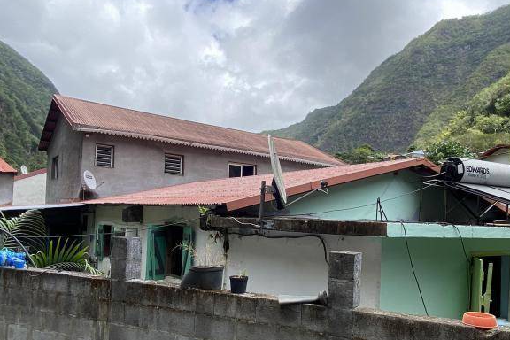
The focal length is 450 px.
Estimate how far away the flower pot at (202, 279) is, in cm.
420.3
